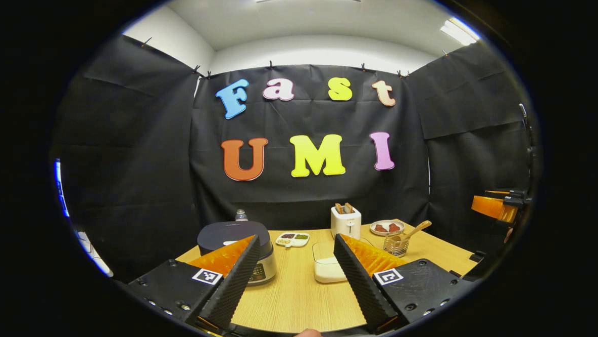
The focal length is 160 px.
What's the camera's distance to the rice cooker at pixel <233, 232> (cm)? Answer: The rice cooker at pixel <233, 232> sits about 42.1 centimeters away.
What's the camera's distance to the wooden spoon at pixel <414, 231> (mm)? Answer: It's roughly 414 millimeters from the lens.
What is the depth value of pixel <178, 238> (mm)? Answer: It's roughly 707 millimeters from the lens.
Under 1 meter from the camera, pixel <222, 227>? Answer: yes
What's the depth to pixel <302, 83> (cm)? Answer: It's 104.5 centimeters away.
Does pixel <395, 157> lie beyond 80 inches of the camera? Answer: no
